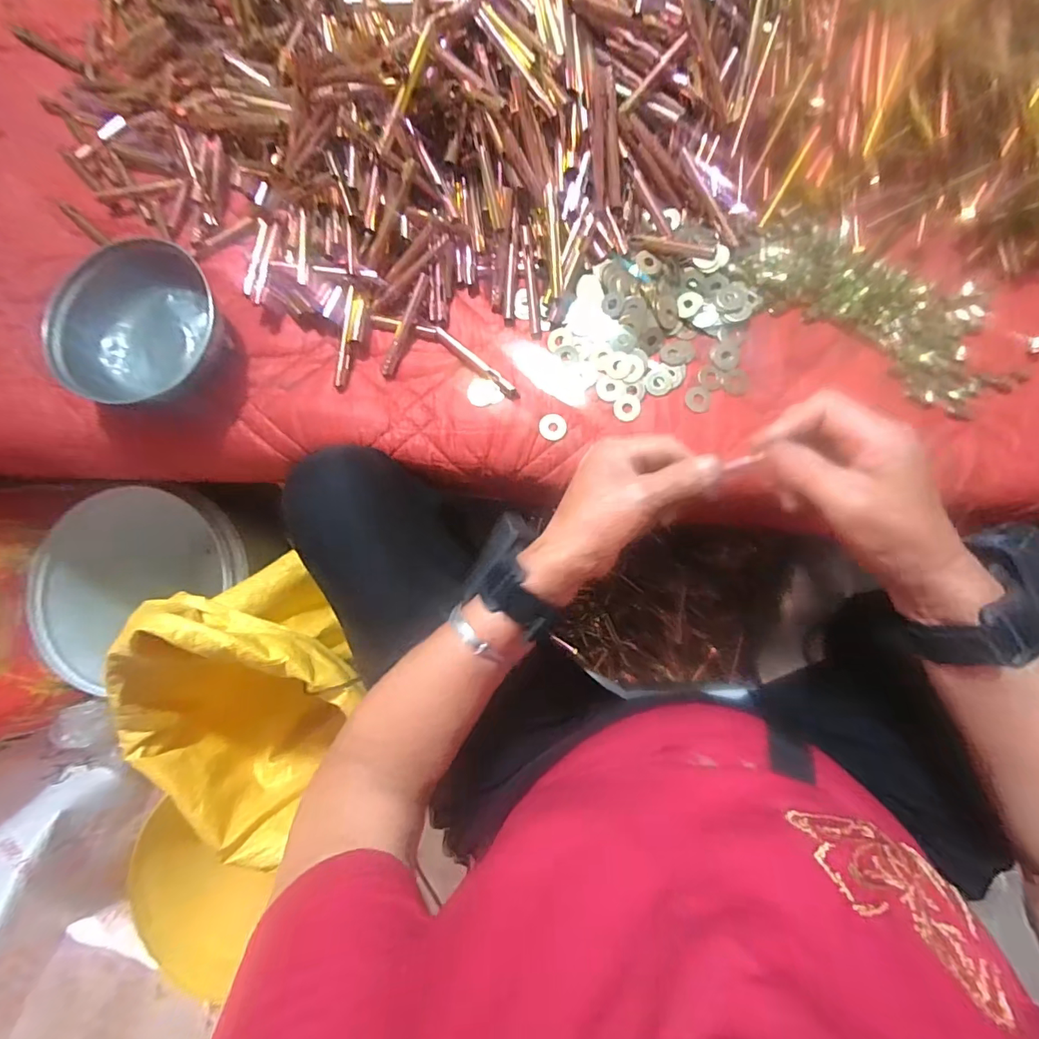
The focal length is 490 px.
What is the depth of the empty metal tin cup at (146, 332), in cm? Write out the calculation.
Opposite edges: (41, 327), (226, 327)
Real span ≈ 16.1 cm
Span in the image = 226 - 41 = 185 px
Depth = focal length × real span / span in the image = 490 × 16.1 / 185 = 42.6 cm
